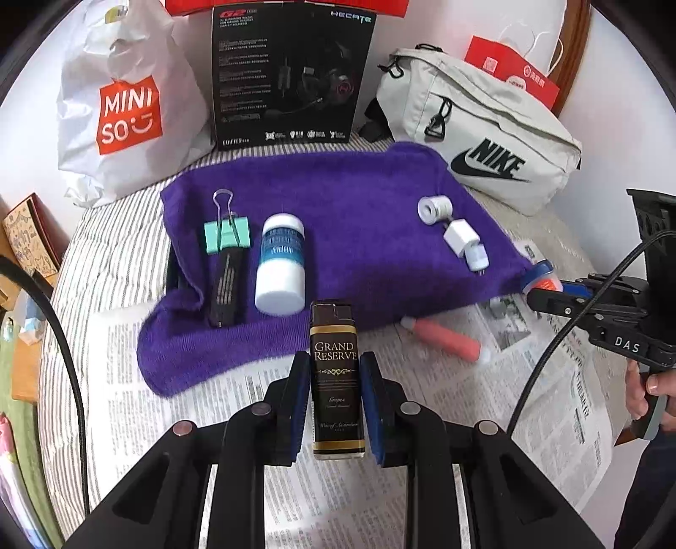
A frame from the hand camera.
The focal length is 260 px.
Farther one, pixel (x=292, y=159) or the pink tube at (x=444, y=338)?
Pixel (x=292, y=159).
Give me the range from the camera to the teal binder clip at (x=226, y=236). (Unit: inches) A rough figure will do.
8 inches.
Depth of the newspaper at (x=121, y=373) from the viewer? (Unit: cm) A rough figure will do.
15 centimeters.
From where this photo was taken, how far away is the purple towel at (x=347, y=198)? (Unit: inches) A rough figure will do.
11 inches.
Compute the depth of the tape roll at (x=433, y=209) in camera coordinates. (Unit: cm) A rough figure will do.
26 centimeters.
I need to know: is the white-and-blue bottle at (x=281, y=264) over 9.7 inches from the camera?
Nope.
